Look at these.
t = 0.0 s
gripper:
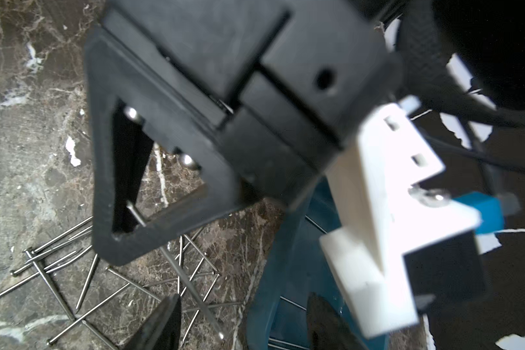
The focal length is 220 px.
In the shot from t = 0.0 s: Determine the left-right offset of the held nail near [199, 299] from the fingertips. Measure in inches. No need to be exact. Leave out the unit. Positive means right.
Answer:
-2
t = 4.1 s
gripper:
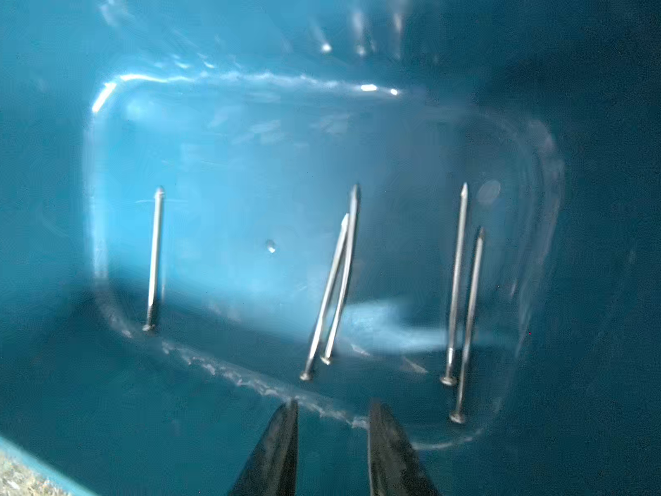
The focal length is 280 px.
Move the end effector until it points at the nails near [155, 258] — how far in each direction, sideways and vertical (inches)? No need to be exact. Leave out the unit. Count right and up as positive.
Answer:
[-4, +1]
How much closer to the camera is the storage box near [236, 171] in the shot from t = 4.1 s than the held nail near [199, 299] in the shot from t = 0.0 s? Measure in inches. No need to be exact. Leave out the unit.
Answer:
4
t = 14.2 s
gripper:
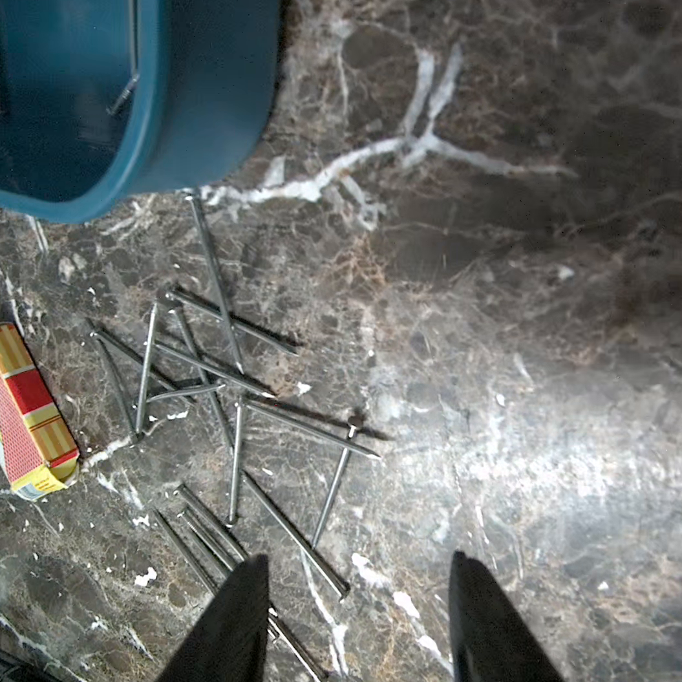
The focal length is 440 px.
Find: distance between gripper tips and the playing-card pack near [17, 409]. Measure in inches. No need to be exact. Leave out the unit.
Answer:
11
